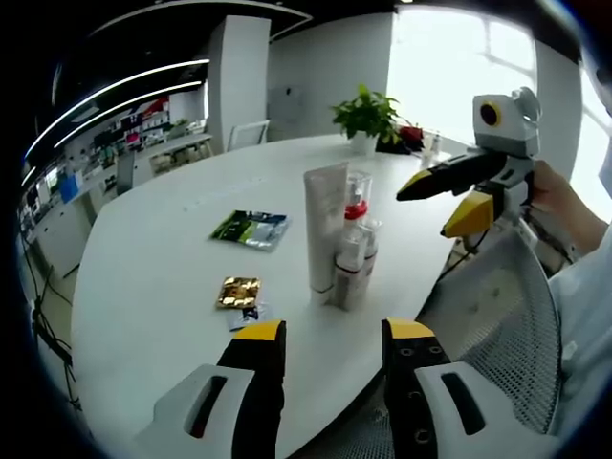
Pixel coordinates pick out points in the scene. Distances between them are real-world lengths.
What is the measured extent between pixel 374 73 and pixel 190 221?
8.176 ft

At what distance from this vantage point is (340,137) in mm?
1430

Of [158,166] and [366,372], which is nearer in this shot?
[366,372]

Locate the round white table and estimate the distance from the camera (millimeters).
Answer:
(173, 258), 317 millimeters

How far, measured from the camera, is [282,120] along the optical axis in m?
2.73

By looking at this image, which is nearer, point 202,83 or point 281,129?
point 281,129

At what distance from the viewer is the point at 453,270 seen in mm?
301

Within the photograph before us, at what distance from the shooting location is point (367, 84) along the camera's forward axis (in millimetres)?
1903

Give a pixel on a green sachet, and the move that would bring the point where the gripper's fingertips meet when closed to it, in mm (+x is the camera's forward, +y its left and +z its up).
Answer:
[251, 229], offset (276, 151, 60)

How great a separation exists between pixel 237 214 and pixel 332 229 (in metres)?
0.33

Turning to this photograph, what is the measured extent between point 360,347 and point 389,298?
0.09 metres

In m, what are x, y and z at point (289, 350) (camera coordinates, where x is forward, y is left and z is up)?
(0.212, 0.043, -0.139)

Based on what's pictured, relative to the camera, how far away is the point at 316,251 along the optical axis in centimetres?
21.3

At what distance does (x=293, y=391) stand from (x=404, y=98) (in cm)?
252.2

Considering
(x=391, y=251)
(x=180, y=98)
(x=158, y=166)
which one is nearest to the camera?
(x=391, y=251)

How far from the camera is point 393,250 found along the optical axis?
37.2 cm

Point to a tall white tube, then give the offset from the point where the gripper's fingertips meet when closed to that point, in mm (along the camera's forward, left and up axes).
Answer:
(324, 226), offset (71, -2, 59)

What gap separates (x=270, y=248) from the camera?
0.36 metres

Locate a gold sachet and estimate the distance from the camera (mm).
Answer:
(239, 292), 274 mm

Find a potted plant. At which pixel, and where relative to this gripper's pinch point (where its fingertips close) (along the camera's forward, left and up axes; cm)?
(366, 115), offset (72.4, -20.4, 63.0)

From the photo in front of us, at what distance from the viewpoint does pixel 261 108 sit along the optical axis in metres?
2.28

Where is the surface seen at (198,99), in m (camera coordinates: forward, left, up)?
(3.840, 3.511, 3.727)
